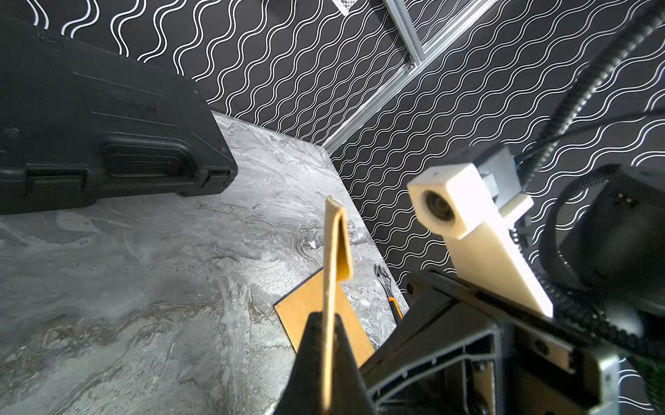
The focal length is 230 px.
how far between the spot at pixel (124, 270) and the spot at pixel (513, 55)
[A] 88.2 cm
[B] 160.5 cm
Answer:
A
For this photo, is the spot at pixel (124, 270) or the spot at pixel (450, 81) closer to the camera?
[A] the spot at pixel (450, 81)
[B] the spot at pixel (124, 270)
Answer:
B
Please tell me the depth of the spot at pixel (141, 102) as seen from the camera.
[A] 28.9 cm
[B] 20.3 cm
Answer:
A
camera to the spot at pixel (116, 48) distance pls
[A] 35.6 cm
[B] 22.5 cm
Answer:
A
